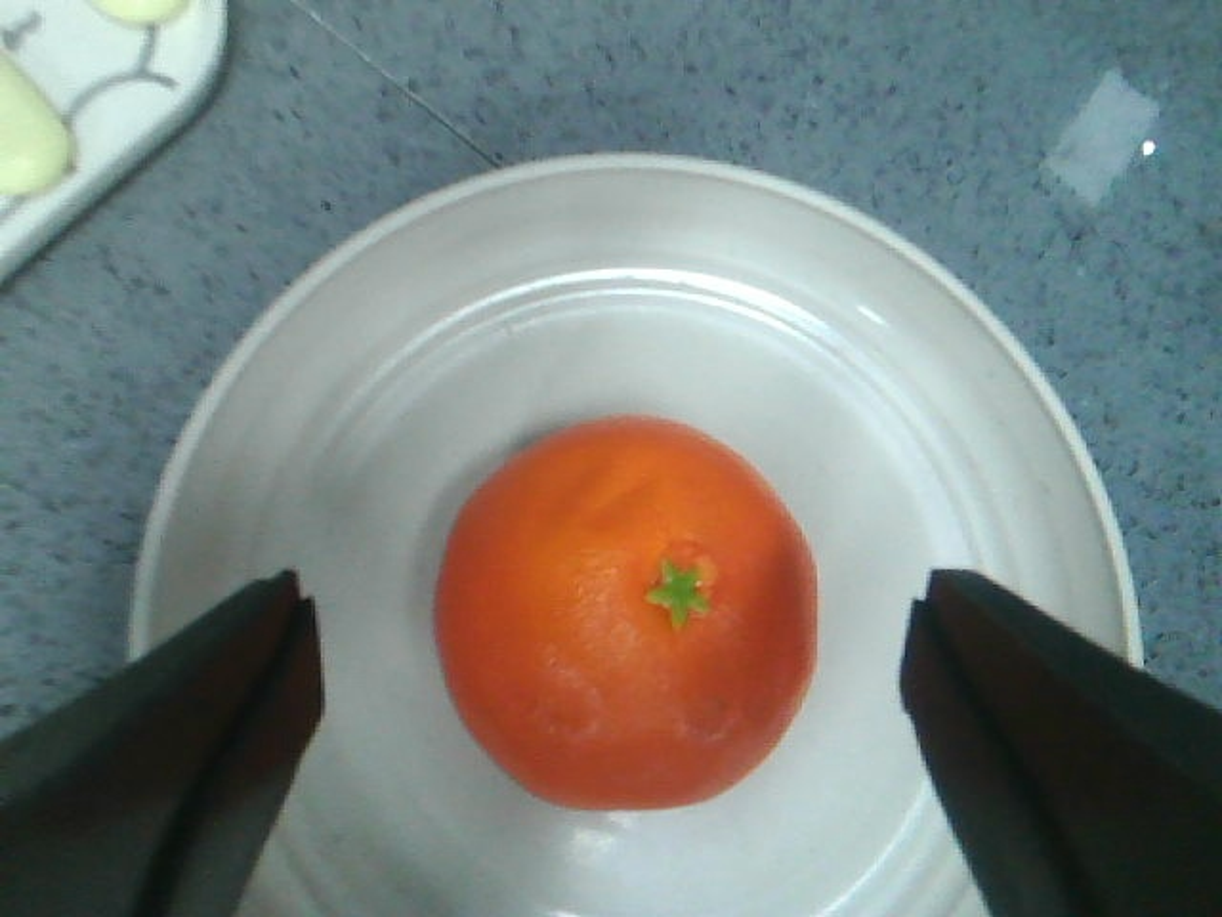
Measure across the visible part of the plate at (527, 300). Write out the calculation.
Actual size ≈ 19.1 cm
Edges: (147, 535), (1117, 535)
Size in the image = 1117 - 147 = 970 px
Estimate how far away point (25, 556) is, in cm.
19.2
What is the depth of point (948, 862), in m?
0.199
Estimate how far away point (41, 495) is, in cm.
19.5
